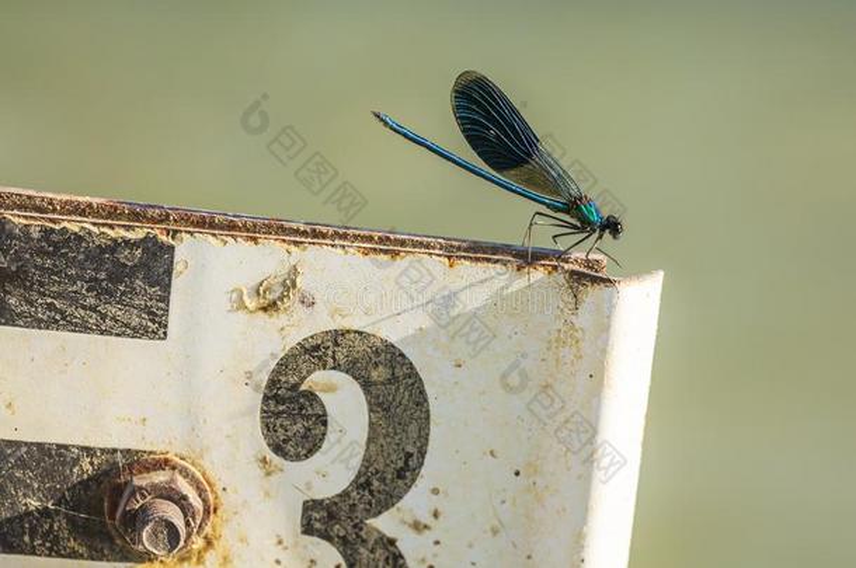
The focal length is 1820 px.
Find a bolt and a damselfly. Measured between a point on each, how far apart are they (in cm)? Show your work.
Bolt: pixel (160, 505), depth ≈ 26.9 cm
Damselfly: pixel (517, 161), depth ≈ 35.3 cm
Gap in the image plane ≈ 8.0 cm
Depth gap = 35.3 - 26.9 = 8.4 cm
Distance = sqrt(gap in the image plane^2 + depth gap^2) = sqrt(8.0^2 + 8.4^2) = 11.6 cm
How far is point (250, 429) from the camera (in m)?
0.27
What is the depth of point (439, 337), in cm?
27.5
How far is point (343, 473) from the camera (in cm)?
27.6
